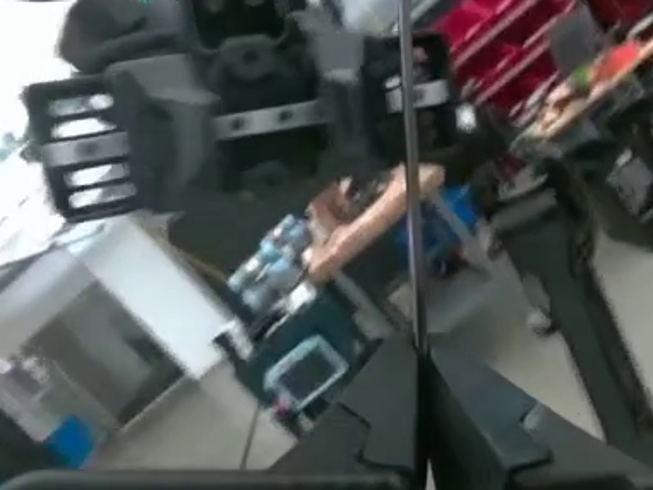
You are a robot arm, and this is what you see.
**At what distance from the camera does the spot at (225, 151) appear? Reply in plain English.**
Close to 244 mm.

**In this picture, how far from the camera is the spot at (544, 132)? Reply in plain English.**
Maybe 2698 mm.

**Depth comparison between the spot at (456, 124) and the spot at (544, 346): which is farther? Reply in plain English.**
The farther one is the spot at (544, 346).

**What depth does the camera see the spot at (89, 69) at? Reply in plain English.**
Depth: 292 mm.

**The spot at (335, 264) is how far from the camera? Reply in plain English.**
The camera is 2543 mm from the spot at (335, 264).

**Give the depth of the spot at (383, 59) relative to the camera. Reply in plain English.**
The camera is 242 mm from the spot at (383, 59).

